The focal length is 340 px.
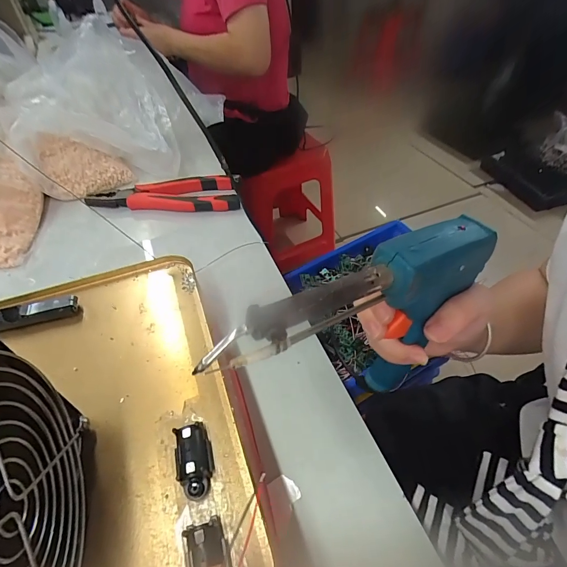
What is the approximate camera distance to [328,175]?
1222mm

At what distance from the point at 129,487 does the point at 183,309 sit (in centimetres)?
11.7

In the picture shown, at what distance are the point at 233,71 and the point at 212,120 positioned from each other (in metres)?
0.464

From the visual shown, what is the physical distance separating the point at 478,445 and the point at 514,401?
67 mm

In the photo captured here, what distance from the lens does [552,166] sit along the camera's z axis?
5.580ft

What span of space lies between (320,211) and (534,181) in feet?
3.930

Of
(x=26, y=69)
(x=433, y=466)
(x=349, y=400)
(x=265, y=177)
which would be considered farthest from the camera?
(x=265, y=177)

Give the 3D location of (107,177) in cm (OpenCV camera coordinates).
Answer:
(-24.1, -14.5, 47.0)

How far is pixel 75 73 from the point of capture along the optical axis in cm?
46.4

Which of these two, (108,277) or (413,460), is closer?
(108,277)

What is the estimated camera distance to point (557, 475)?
220 mm

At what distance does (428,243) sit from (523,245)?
6.139 feet

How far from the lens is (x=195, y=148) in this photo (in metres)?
0.523

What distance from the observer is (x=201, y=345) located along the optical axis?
9.27 inches

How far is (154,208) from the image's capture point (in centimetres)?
44.1

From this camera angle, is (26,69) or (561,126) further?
(561,126)

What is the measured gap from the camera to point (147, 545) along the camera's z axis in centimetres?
16.4

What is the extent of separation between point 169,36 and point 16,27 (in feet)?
1.507

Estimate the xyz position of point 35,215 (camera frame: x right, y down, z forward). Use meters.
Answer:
(-0.303, -0.083, 0.419)

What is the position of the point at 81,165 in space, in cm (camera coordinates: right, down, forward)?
(-27.6, -16.1, 46.9)

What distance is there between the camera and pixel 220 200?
0.428m

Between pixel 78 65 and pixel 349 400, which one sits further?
pixel 78 65

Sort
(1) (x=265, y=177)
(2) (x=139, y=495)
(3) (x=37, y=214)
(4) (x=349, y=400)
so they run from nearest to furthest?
(2) (x=139, y=495) < (4) (x=349, y=400) < (3) (x=37, y=214) < (1) (x=265, y=177)
